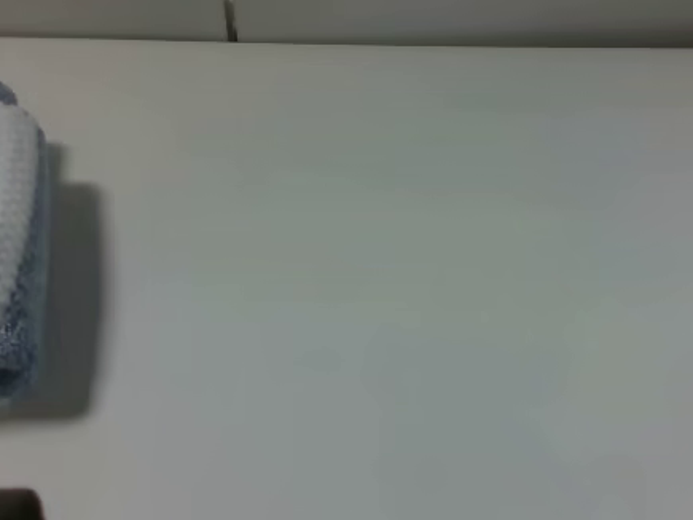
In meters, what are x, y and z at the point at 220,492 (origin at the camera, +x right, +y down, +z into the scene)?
(-0.054, 0.101, 0.422)

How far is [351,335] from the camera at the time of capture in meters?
0.482

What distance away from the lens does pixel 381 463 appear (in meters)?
0.430

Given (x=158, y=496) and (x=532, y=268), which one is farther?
(x=532, y=268)

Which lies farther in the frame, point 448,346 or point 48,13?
point 48,13

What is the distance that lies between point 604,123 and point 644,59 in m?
0.076

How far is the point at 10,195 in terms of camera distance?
469 millimetres

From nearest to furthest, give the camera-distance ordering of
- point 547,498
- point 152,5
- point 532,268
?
point 547,498, point 532,268, point 152,5

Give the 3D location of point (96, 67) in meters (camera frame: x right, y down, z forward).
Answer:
(-0.159, -0.122, 0.640)

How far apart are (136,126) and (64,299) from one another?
140mm

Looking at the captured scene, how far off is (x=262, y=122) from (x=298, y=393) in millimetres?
207

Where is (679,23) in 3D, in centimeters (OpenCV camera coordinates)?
(22.4, -15.9, 65.3)

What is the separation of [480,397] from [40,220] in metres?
0.226

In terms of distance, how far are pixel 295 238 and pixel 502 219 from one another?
0.116 metres

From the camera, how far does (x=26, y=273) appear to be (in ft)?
1.481

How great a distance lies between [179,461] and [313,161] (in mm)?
212

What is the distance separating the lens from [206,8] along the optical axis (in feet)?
2.139

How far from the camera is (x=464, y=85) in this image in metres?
0.627

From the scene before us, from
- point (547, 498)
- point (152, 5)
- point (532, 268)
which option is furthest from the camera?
point (152, 5)

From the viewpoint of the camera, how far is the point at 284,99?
61.6cm

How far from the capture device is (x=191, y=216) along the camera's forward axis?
54.3 centimetres

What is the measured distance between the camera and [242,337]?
0.482 m

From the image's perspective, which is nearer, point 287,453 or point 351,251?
point 287,453
